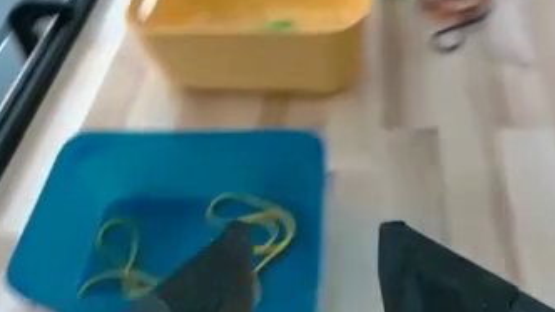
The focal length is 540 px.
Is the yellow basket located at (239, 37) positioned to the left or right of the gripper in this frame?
left

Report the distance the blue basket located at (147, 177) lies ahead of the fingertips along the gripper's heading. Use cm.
28

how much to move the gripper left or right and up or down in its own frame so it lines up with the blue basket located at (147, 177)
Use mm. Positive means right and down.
[-102, 102]

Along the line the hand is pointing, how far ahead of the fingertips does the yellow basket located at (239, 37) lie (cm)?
33

